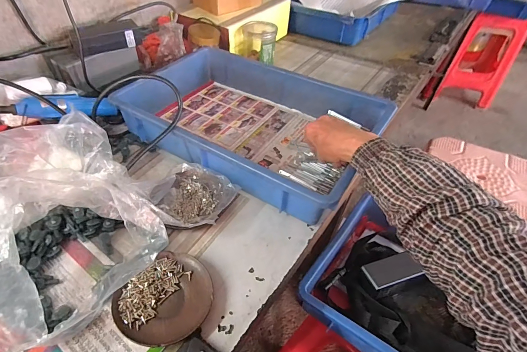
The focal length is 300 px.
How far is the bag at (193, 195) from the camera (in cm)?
45.4
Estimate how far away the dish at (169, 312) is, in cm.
35.6
